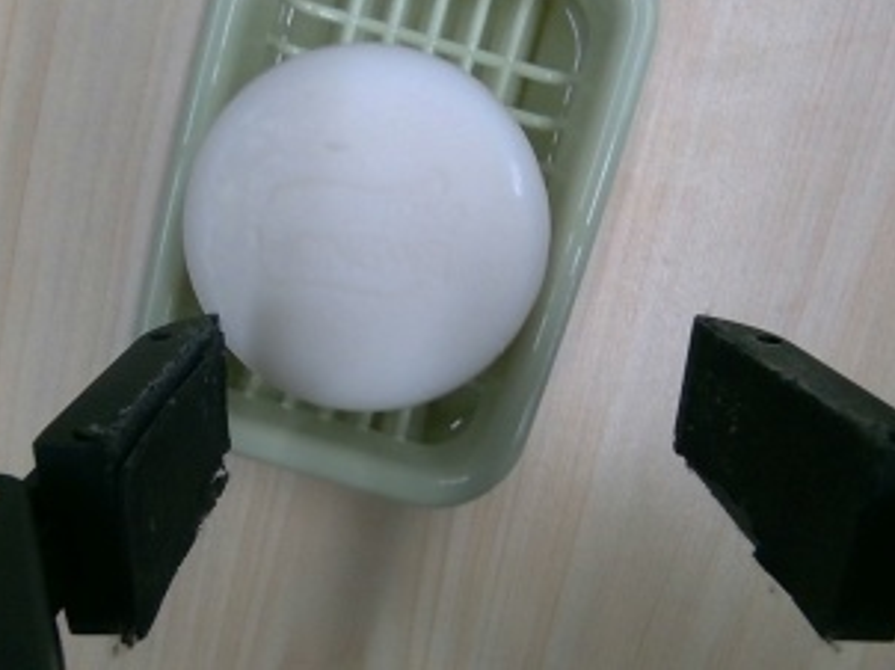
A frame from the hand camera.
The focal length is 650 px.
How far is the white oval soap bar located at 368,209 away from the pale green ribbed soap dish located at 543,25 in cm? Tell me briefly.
Roughly 7.1 centimeters in a straight line.

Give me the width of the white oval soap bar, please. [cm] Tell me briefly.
About 6.3 centimeters, judging by the image.

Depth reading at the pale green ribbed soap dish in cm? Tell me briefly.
Around 14.4 centimeters.

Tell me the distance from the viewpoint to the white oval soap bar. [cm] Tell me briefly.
Roughly 10.7 centimeters.

